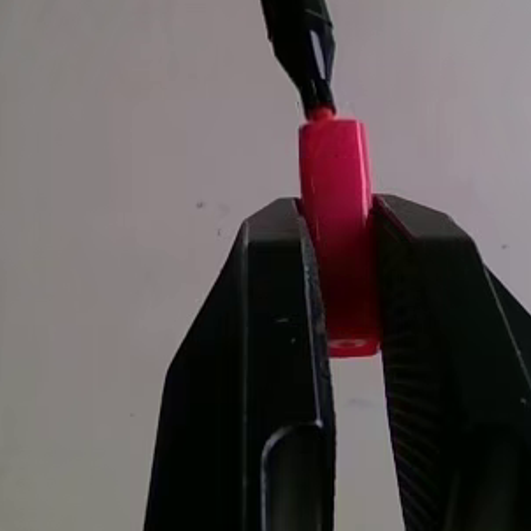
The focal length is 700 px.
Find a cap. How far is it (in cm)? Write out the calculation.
Location: (336, 215)
Endpoints: (332, 111), (346, 358)
Span in the image = sqrt((346 - 332)**2 + (358 - 111)**2) = 247 px
Actual span ~ 3.5 cm
Distance = focal length * actual span / span in the image = 700 * 3.5 / 247 = 9.9 cm
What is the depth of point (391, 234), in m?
0.09
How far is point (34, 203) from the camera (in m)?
0.20
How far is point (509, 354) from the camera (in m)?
0.06
